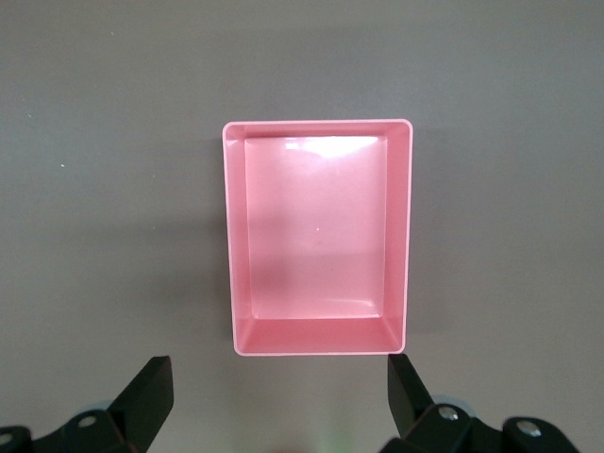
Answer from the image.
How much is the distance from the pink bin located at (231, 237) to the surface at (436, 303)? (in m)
Approximately 0.352 m.

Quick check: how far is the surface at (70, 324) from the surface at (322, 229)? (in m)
Approximately 0.457 m.

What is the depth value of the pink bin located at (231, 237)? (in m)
Approximately 0.495 m.

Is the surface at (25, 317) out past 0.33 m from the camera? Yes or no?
Yes.

